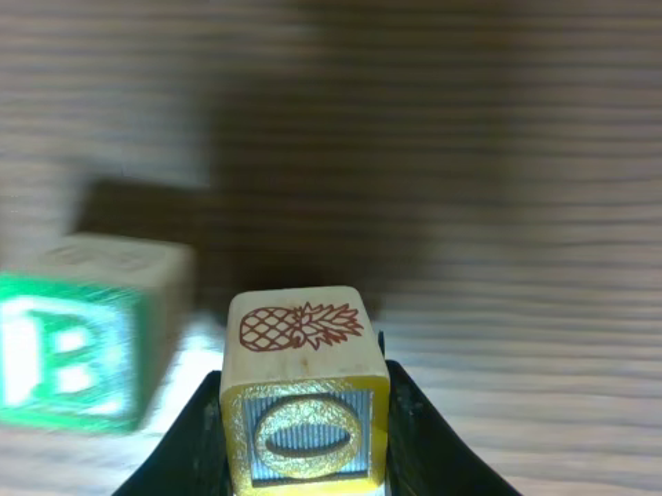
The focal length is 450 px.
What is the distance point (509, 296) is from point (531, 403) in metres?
0.032

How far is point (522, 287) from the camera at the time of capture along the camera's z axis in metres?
0.115

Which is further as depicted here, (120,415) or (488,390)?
(488,390)

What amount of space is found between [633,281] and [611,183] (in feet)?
0.086

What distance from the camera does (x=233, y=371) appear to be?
0.265ft

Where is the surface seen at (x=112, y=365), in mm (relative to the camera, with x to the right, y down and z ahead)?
(-41, 22, 80)

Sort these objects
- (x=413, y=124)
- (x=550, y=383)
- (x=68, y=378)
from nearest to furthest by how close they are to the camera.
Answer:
(x=68, y=378)
(x=413, y=124)
(x=550, y=383)

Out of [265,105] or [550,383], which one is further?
[550,383]

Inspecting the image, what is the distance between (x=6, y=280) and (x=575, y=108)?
12.4 centimetres

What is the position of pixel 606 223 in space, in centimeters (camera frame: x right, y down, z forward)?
(6.6, -0.6, 11.3)

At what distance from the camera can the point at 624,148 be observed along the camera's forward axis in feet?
0.355

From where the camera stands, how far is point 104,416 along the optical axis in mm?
82

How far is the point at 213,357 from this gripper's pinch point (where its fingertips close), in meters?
0.029

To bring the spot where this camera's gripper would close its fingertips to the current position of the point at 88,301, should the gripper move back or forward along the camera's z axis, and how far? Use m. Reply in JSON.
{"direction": "back", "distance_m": 0.017}

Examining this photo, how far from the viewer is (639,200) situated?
11.2 centimetres

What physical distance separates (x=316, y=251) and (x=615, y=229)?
0.072m

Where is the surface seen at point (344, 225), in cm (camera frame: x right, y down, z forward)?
(0.3, -0.5, 10.7)

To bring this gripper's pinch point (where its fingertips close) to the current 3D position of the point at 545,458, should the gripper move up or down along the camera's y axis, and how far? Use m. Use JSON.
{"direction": "down", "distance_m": 0.024}

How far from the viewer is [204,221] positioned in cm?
10.4

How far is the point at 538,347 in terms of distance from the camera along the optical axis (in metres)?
0.120

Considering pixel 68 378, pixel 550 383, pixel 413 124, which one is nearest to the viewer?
pixel 68 378

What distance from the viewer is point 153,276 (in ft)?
0.289

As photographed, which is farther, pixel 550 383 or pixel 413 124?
pixel 550 383

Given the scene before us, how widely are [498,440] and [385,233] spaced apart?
67mm

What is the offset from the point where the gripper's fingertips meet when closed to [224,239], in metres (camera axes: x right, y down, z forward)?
(-0.017, -0.037, 0.011)

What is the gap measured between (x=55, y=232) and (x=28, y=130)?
0.024 meters

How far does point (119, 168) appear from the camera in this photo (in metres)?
0.099
